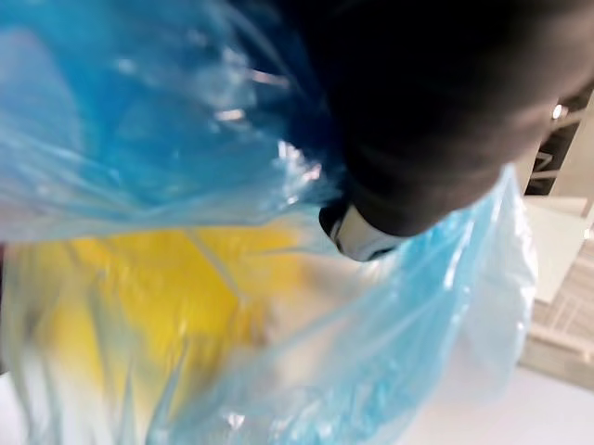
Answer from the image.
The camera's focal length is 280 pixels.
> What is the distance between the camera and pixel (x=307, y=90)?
112 millimetres
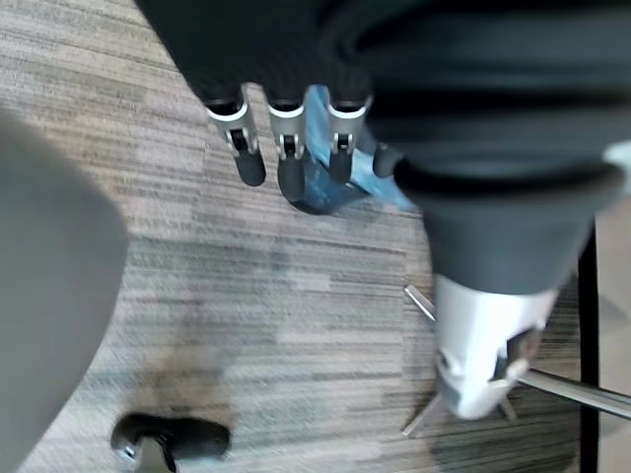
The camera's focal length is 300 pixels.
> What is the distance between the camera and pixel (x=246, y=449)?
543 millimetres
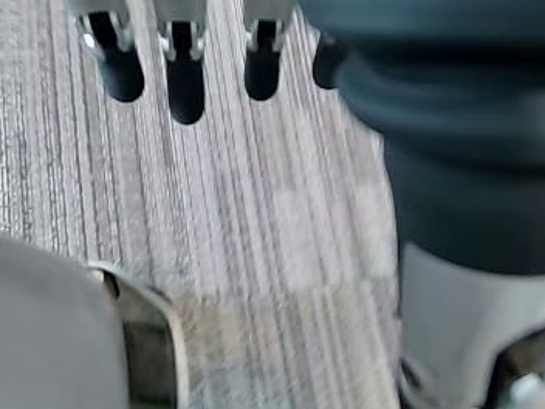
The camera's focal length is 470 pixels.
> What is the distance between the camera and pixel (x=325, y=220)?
523 millimetres
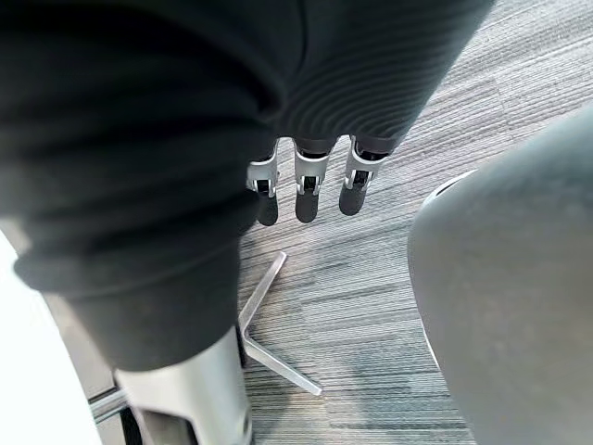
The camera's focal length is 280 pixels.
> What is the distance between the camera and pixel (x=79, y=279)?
48 millimetres
